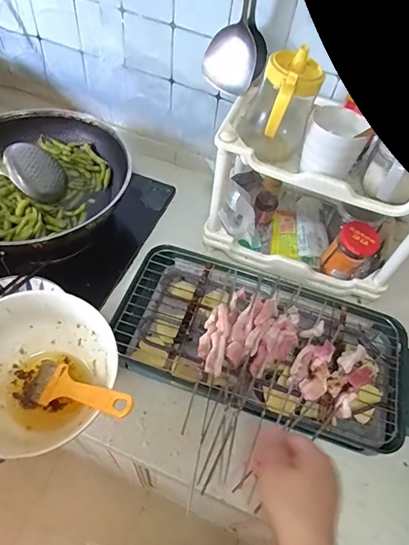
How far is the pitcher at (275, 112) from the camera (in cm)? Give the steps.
Edge pixels: (307, 47), (255, 156)
Actual size across the view ~ 17.4 cm
Size in pixels = sqrt((307 - 255)**2 + (156 - 47)**2) = 121 px
Focal length ~ 390 px
Distance = focal length * actual size / size in pixels = 390 * 17.4 / 121 = 56.1 cm
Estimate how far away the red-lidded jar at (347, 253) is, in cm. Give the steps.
Edge pixels: (369, 224), (333, 277)
Actual size across the view ~ 11.1 cm
Size in pixels = sqrt((369 - 333)**2 + (277 - 224)**2) = 64 px
Distance = focal length * actual size / size in pixels = 390 * 11.1 / 64 = 67.6 cm
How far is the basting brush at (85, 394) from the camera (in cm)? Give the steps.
Edge pixels: (26, 387), (133, 404)
Actual size across the view ~ 10.4 cm
Size in pixels = sqrt((133 - 26)**2 + (404 - 387)**2) = 108 px
Distance = focal length * actual size / size in pixels = 390 * 10.4 / 108 = 37.6 cm
